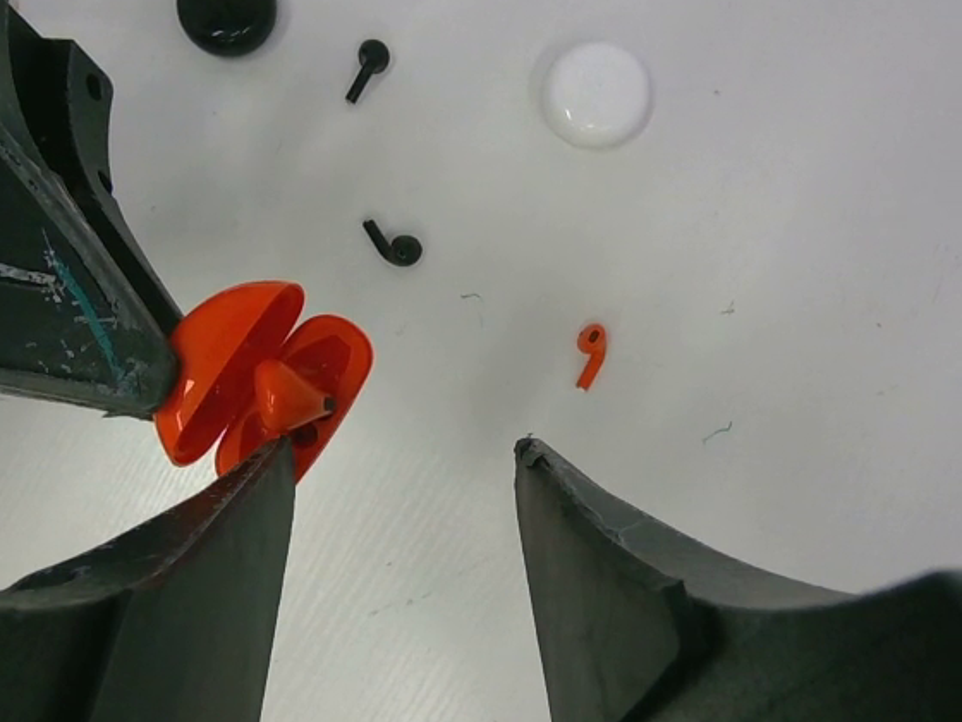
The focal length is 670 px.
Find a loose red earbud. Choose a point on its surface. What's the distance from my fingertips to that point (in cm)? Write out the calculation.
Where the fingertips would meet: pixel (404, 451), depth ≈ 14.9 cm
Loose red earbud: pixel (591, 353), depth ≈ 32.2 cm
Ahead = object depth − fingertip depth = 32.2 − 14.9 = 17.3 cm
Right of the fingertips ≈ 8.8 cm
Down from the fingertips ≈ -2.7 cm
Straight-line distance = √(ahead² + right² + down²) = √(17.3² + 8.8² + (-2.7)²) = 19.6 cm
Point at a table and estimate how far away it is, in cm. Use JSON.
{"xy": [791, 270], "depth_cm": 32.3}
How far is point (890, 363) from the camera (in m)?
0.319
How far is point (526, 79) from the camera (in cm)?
33.3
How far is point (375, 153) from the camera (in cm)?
33.5
